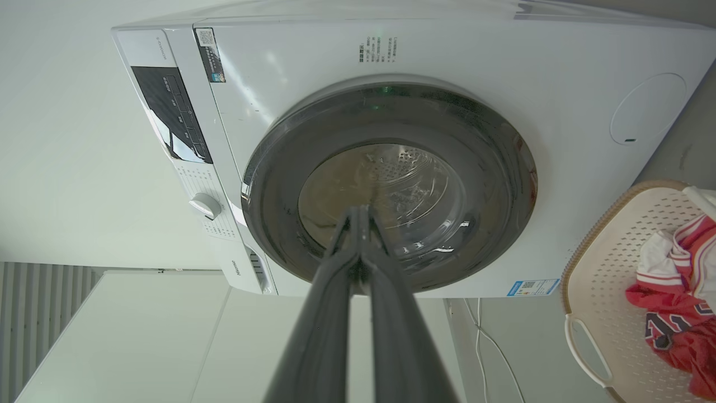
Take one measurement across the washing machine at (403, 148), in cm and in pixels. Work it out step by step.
Physical size ≈ 81.0 cm
Opposite edges: (163, 148), (655, 148)
Size in the image = 655 - 163 = 492 px
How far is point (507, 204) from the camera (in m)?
0.443
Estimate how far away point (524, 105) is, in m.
0.388
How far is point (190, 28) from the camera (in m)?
0.335
